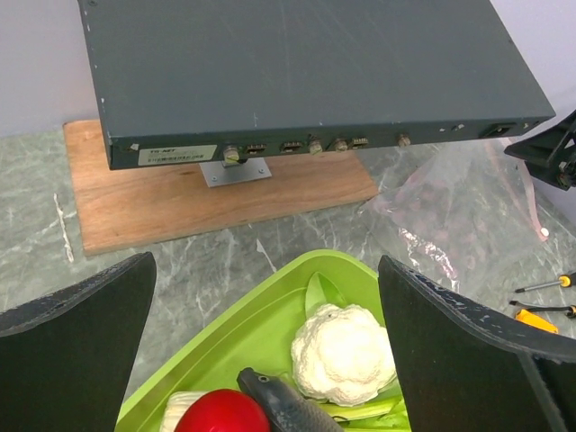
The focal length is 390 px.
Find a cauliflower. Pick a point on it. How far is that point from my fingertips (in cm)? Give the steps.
Where the fingertips would meet: pixel (265, 264), depth: about 14.9 cm
Cauliflower: pixel (345, 369), depth: about 38.0 cm
Forward = object depth - fingertip depth = 38.0 - 14.9 = 23.1 cm
Right of the fingertips: about 6.9 cm
Down from the fingertips: about 13.1 cm
Total distance = sqrt(forward^2 + right^2 + down^2) = sqrt(23.1^2 + 6.9^2 + 13.1^2) = 27.4 cm
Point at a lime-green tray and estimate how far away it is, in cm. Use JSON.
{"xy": [247, 339], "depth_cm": 44.8}
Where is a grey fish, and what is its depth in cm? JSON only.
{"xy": [294, 414], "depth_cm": 33.9}
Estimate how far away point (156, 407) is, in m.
0.361
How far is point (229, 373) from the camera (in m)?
0.425
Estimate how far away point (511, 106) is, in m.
0.380
